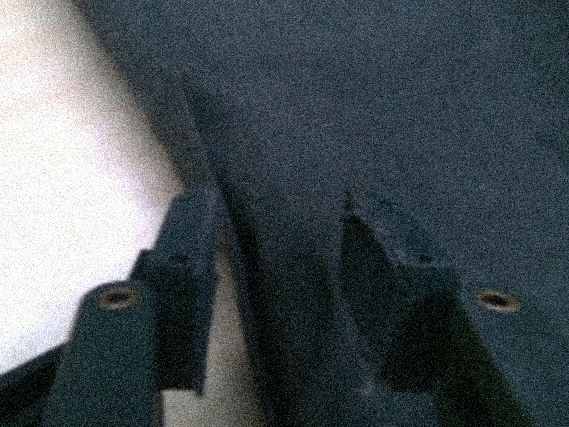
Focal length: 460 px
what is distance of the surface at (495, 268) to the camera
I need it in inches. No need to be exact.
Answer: About 5 in.
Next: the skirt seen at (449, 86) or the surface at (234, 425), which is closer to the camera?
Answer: The surface at (234, 425).
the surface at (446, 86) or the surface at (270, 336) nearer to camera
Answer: The surface at (270, 336).
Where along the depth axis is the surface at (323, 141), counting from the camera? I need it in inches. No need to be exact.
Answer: About 5 in.
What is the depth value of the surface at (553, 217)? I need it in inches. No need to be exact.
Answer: About 6 in.
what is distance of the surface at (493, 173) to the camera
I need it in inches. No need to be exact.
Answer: About 6 in.
